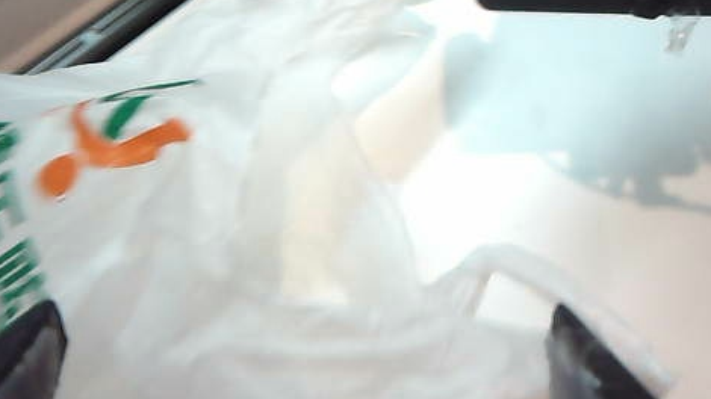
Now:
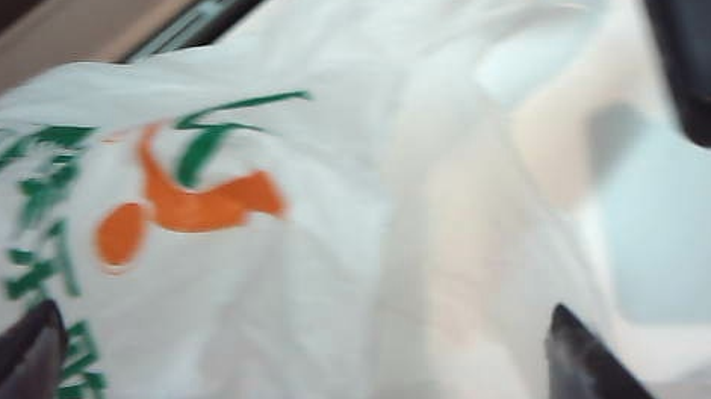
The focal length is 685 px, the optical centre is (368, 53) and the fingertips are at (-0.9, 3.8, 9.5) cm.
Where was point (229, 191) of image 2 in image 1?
[146, 138]
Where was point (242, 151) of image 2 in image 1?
[157, 111]
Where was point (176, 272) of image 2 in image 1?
[105, 195]
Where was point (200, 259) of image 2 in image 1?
[124, 183]
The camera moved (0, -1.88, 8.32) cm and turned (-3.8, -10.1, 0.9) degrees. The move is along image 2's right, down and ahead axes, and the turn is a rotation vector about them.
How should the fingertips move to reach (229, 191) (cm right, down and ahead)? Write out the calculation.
Same point in image 1: (146, 138)
Lens distortion: small
Corrected for the turn = (146, 138) rotated by (3.8, 10.1, -0.9) degrees = (275, 92)
Disparity in y = 92 − 191 = -99 px
Pixels from centre = 92 − 53 = 39 px
Depth = (focal length × move down − pixels from centre × move ahead) / disparity = (685 × (-1.88) − 39 × 8.32) / (-99) = (-1287.8 − 324.48) / (-99) = -1612.28 / (-99) = 16.3 cm
Right of the camera = (x − centre x) × depth / focal length = (229 − 368) × 16.3 / 685 = -3.3 cm
Down from the camera = (y − centre y) × depth / focal length = (191 − 53) × 16.3 / 685 = 3.3 cm
From the fingertips = (right, down, depth) − fingertips = (-3.3, 3.3, 16.3) − (-0.9, 3.8, 9.5) = (-2.4, -0.5, 6.8) cm
If I closed now, would that point be between the fingertips? no
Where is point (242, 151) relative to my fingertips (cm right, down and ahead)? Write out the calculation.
Same point in image 1: (157, 111)
Lens distortion: small
Corrected for the turn = (157, 111) rotated by (3.8, 10.1, -0.9) degrees = (285, 66)
Disparity in y = 66 − 151 = -85 px
Pixels from centre = 66 − 53 = 13 px
Depth = (focal length × move down − pixels from centre × move ahead) / disparity = (685 × (-1.88) − 13 × 8.32) / (-85) = (-1287.8 − 108.16) / (-85) = -1395.96 / (-85) = 16.4 cm
Right of the camera = (x − centre x) × depth / focal length = (242 − 368) × 16.4 / 685 = -3.0 cm
Down from the camera = (y − centre y) × depth / focal length = (151 − 53) × 16.4 / 685 = 2.3 cm
From the fingertips = (right, down, depth) − fingertips = (-3.0, 2.3, 16.4) − (-0.9, 3.8, 9.5) = (-2.1, -1.5, 6.9) cm
If I closed now, would that point be between the fingertips? no
